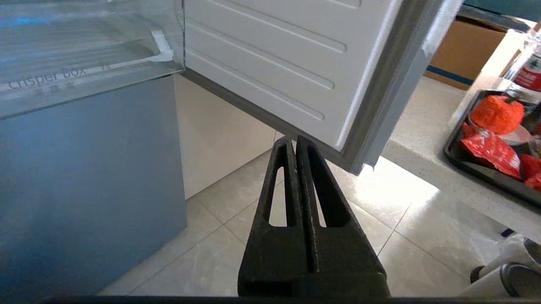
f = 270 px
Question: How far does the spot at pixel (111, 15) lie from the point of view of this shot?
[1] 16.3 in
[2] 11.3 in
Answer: 1

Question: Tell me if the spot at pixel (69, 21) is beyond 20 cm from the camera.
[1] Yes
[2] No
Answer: 1

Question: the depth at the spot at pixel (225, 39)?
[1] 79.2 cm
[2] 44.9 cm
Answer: 2

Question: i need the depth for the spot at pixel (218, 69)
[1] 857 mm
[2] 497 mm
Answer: 2

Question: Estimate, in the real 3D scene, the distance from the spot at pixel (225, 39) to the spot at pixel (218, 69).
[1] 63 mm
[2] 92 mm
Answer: 1

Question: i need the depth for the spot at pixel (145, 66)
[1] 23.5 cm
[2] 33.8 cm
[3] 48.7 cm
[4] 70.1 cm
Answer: 3

